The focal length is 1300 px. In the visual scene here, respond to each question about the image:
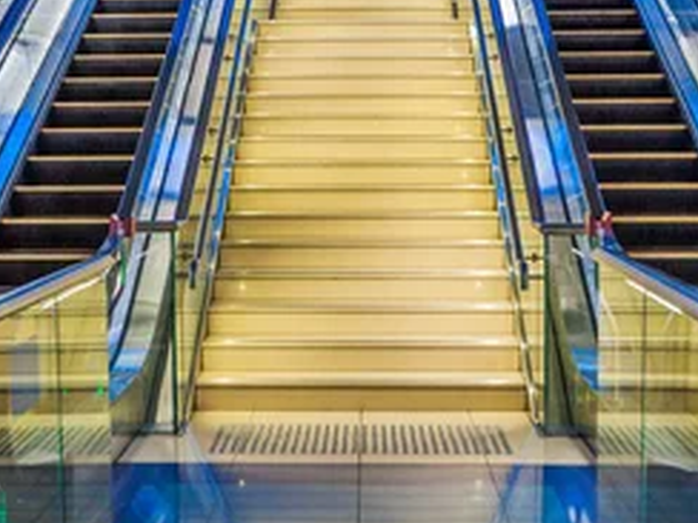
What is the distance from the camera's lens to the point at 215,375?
6610 mm

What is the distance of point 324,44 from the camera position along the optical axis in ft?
33.0

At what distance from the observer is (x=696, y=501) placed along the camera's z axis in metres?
3.31

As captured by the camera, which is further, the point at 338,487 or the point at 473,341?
the point at 473,341

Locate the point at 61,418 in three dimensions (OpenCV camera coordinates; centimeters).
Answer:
(-86, 47, 388)

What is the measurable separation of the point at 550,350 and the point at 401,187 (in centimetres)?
218

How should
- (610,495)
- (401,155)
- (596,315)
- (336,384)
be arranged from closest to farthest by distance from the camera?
1. (610,495)
2. (596,315)
3. (336,384)
4. (401,155)

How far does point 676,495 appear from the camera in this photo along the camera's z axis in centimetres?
351

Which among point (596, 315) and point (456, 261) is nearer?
point (596, 315)

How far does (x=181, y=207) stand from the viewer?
637cm

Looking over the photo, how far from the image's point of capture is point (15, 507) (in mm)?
3329

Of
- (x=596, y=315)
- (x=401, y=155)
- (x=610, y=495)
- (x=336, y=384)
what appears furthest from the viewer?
(x=401, y=155)

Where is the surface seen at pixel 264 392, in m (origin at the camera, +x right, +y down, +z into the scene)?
(-0.42, 0.65, 6.49)

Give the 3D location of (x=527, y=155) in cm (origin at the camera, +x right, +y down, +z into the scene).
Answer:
(95, -56, 687)

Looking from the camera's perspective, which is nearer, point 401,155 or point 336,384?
point 336,384

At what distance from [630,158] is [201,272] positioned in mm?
2644

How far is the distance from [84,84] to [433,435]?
4161 millimetres

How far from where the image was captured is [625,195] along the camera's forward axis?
289 inches

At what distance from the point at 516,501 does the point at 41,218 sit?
3.60 metres

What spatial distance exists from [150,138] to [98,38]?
2798 millimetres

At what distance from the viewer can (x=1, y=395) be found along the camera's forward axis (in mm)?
3288

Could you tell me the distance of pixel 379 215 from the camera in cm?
782

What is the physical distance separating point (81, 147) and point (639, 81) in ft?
12.1
